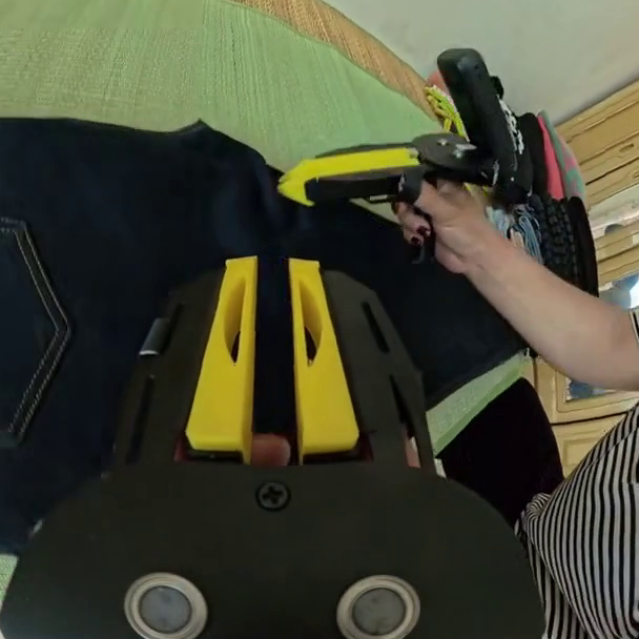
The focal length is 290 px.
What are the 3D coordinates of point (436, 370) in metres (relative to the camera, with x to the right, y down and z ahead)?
(0.192, 0.086, 0.470)

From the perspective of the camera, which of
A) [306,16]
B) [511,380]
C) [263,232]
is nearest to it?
[263,232]

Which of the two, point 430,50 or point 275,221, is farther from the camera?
point 430,50

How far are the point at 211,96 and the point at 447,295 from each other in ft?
1.696

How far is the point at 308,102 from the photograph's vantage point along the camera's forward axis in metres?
0.443

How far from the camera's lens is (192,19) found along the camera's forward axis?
0.287m

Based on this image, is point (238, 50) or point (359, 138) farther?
point (359, 138)

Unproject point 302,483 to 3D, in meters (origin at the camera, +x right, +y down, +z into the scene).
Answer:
(-0.003, 0.033, 0.055)

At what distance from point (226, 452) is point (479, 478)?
76.8cm

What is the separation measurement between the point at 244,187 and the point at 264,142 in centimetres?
13.9

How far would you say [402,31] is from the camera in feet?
2.438

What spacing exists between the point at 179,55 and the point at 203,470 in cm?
48.5

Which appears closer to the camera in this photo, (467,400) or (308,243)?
(308,243)

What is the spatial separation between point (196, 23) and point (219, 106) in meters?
0.193

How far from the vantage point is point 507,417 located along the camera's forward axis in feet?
2.217

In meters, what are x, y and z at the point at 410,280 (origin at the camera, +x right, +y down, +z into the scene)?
(0.147, -0.060, 0.465)

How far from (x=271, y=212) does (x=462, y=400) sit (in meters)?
0.508

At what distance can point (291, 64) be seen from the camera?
1.410ft

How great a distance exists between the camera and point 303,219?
33.7 centimetres

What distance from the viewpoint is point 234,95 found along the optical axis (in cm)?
34.1

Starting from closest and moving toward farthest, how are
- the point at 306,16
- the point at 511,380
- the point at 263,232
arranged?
the point at 263,232, the point at 306,16, the point at 511,380

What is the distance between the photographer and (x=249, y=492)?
52mm

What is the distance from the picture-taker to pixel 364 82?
59.6cm
